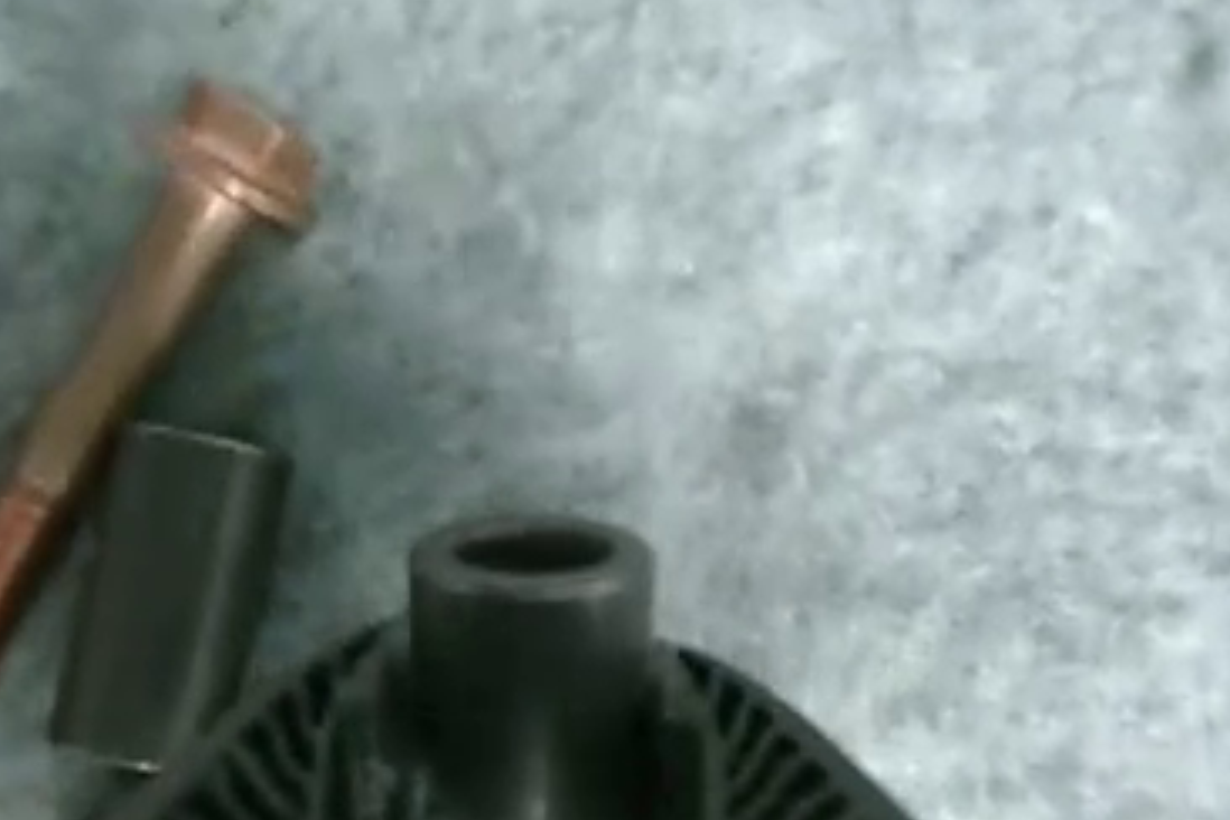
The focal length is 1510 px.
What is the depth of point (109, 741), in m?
0.145
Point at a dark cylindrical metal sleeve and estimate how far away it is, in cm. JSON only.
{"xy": [529, 609], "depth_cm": 10.9}
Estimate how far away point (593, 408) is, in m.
0.159
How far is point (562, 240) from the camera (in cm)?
16.1
